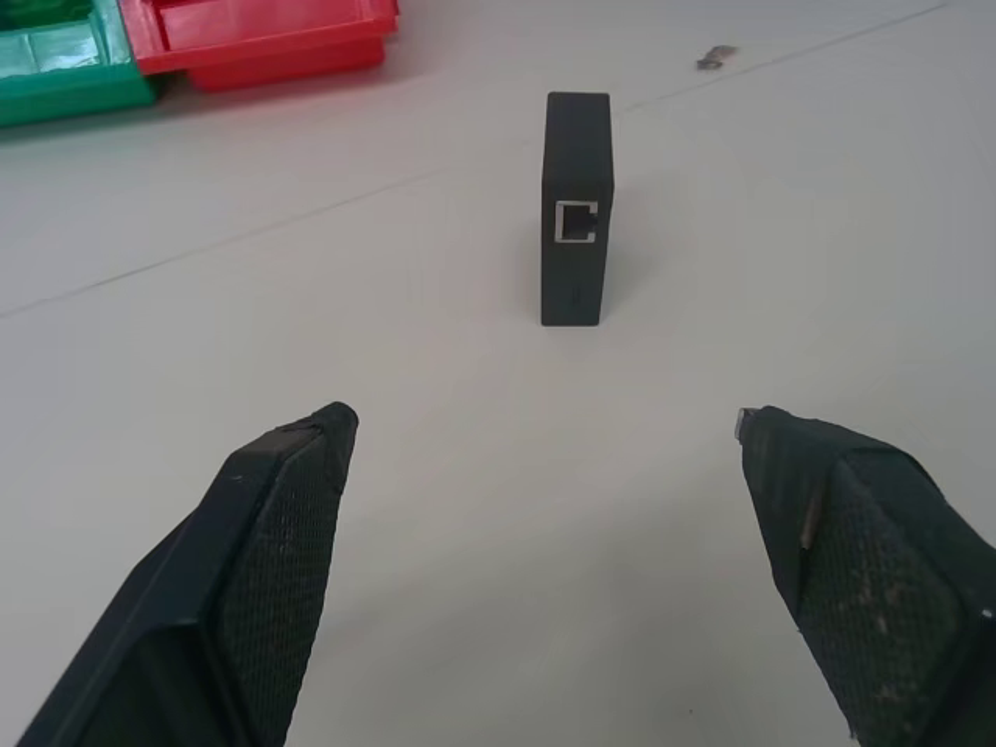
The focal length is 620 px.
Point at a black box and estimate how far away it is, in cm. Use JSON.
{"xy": [579, 185], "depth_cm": 17.0}
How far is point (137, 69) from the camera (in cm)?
29.3
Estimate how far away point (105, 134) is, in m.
0.318
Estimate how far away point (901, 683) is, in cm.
6.1
